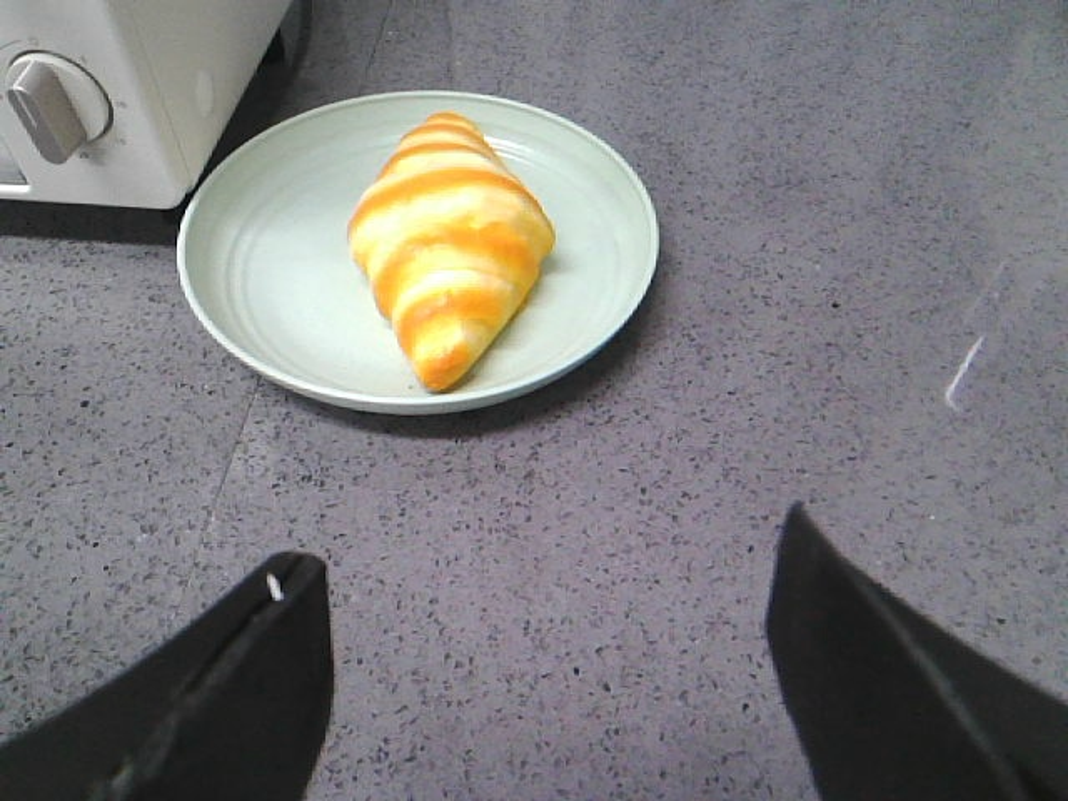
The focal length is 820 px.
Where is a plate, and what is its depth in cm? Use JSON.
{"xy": [272, 284], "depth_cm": 34.9}
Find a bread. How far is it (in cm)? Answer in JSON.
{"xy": [451, 237], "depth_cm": 31.3}
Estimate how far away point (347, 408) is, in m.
0.315
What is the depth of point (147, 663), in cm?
8.4
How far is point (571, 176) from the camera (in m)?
0.389
